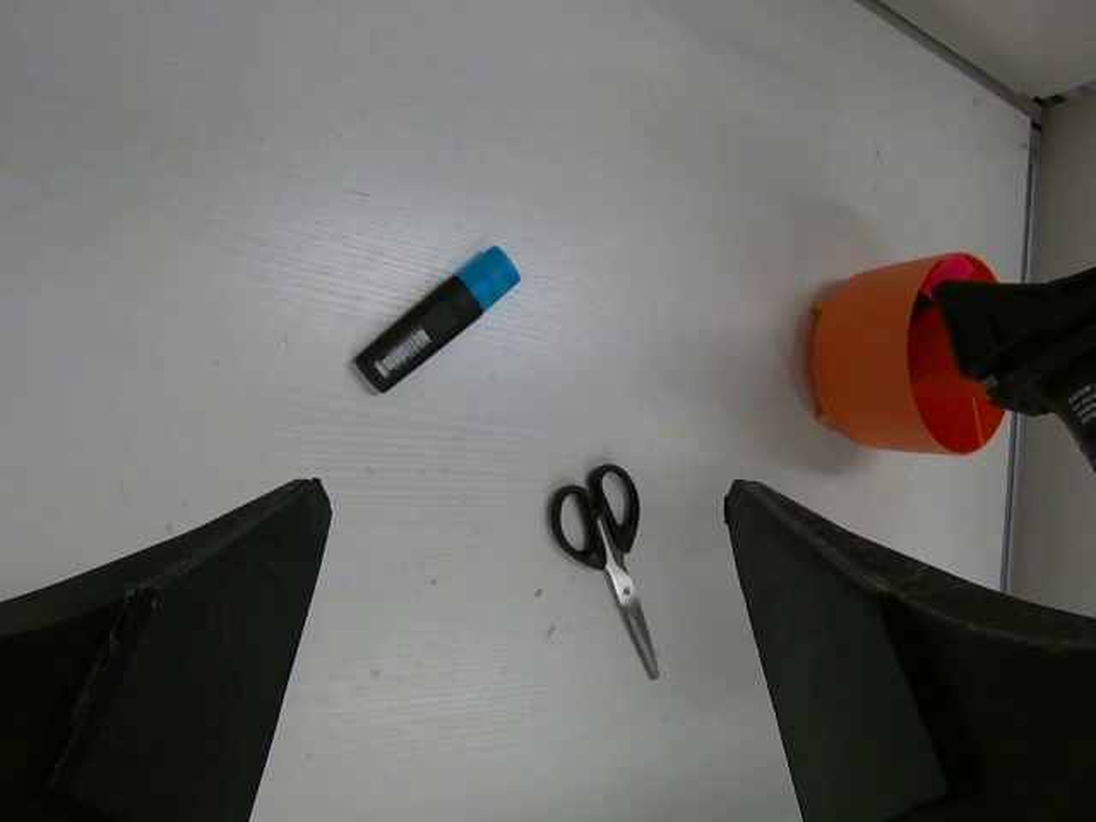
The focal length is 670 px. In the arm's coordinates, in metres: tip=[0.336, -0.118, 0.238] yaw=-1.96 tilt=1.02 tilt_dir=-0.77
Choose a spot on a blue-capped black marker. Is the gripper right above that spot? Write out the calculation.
Blue-capped black marker: at (476, 286)
Where the gripper would land: (317, 462)
Error right in the image ≈ 0.081 m
Error up in the image ≈ 0.095 m
Image right, in the arm's axes = (cos(yaw), sin(yaw)) = (cos(-1.96), sin(-1.96)) = (-0.379, -0.925)
Image up, in the arm's axes = (-sin(yaw), cos(yaw)) = (0.925, -0.379)
Move = error right * image right + error up * image up = 0.081 * (-0.379, -0.925) + 0.095 * (0.925, -0.379) = (0.057, -0.111) m
Goal = tip + move = (0.336, -0.118) + (0.057, -0.111) = (0.393, -0.229) m
Length of the move = sqrt(0.057^2 + (-0.111)^2) = 0.125 m
Lined up (within 0.02 m)? 0.125 >= 0.02, so no
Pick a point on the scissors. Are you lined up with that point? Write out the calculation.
Scissors: at (610, 538)
Where the gripper would land: (317, 462)
Error right in the image ≈ 0.182 m
Error up in the image ≈ -0.054 m
Image right, in the arm's axes = (cos(yaw), sin(yaw)) = (cos(-1.96), sin(-1.96)) = (-0.379, -0.925)
Image up, in the arm's axes = (-sin(yaw), cos(yaw)) = (0.925, -0.379)
Move = error right * image right + error up * image up = 0.182 * (-0.379, -0.925) + (-0.054) * (0.925, -0.379) = (-0.119, -0.148) m
Goal = tip + move = (0.336, -0.118) + (-0.119, -0.148) = (0.217, -0.266) m
Length of the move = sqrt((-0.119)^2 + (-0.148)^2) = 0.190 m
Lined up (within 0.02 m)? 0.190 >= 0.02, so no
